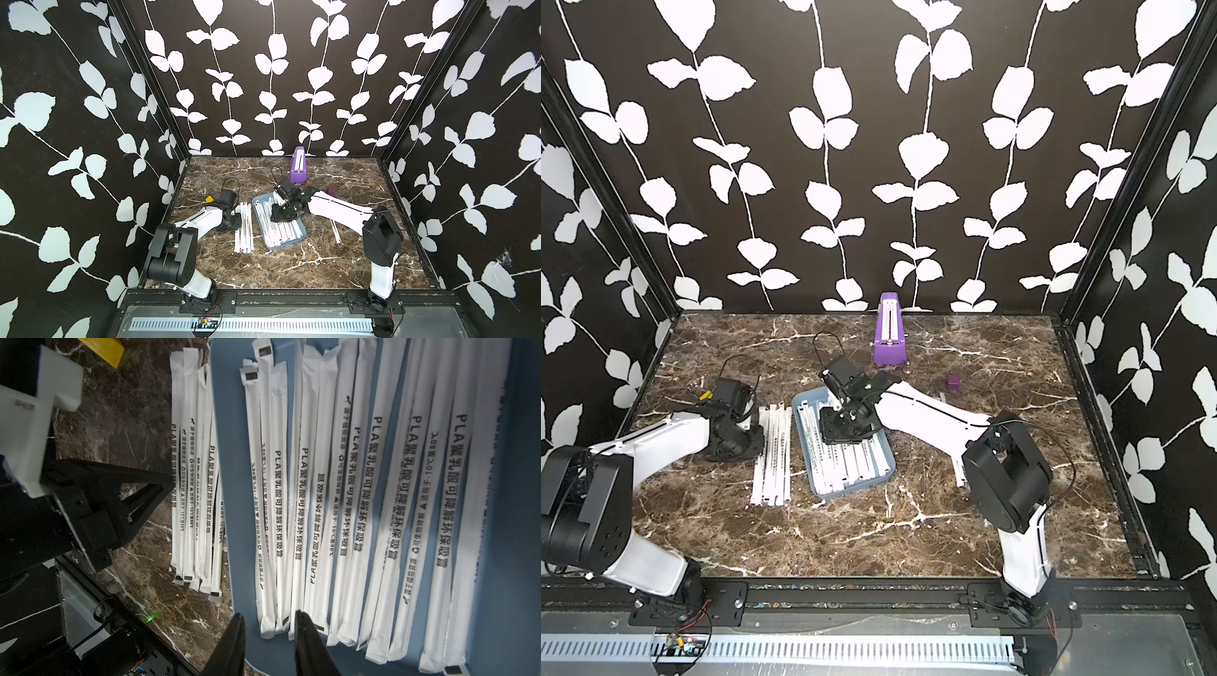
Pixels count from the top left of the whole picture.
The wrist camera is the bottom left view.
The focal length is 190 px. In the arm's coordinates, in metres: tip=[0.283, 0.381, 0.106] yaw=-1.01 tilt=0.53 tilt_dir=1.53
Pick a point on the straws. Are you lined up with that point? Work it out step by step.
Straws: pixel (362, 502)
Spot straight below the gripper: (309, 558)
Error right in the picture ~ 0.038 m
Error up in the picture ~ 0.049 m
Picture right, in the arm's axes = (cos(yaw), sin(yaw)) = (cos(-1.01), sin(-1.01)) = (0.532, -0.847)
Picture up, in the arm's axes = (-sin(yaw), cos(yaw)) = (0.847, 0.532)
Move = error right * picture right + error up * picture up = 0.038 * (0.532, -0.847) + 0.049 * (0.847, 0.532) = (0.062, -0.006) m
New position = tip + move = (0.283, 0.381) + (0.062, -0.006) = (0.345, 0.375) m
Distance to move = sqrt(0.062**2 + (-0.006)**2) = 0.062 m
Lined up (within 0.02 m)? 0.062 >= 0.02, so no
